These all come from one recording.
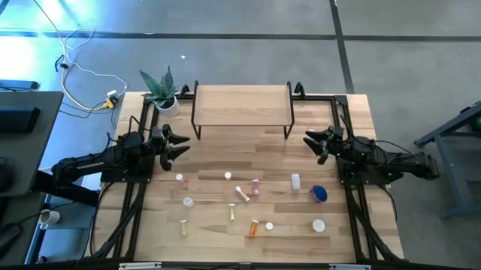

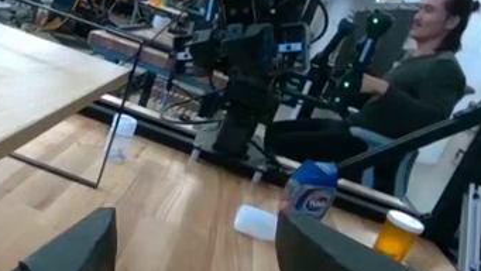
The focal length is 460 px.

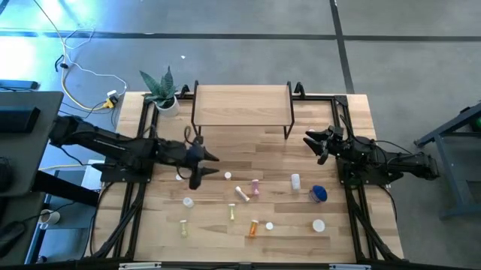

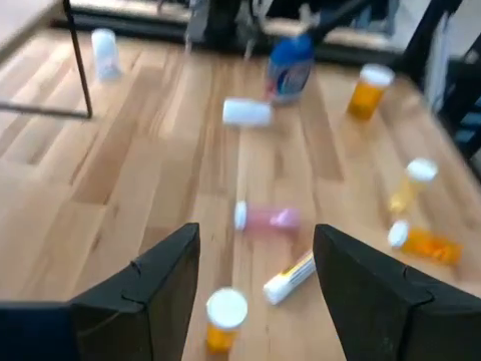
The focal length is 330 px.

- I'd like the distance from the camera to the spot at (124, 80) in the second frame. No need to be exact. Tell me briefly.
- Approximately 45 cm.
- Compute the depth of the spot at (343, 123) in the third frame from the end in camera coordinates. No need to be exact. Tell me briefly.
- Close to 74 cm.
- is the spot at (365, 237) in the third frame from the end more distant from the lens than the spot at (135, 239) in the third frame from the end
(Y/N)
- Y
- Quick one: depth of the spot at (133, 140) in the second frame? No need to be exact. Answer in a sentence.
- It's 72 cm away.
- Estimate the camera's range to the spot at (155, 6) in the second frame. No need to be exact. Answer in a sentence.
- I'd estimate 231 cm.
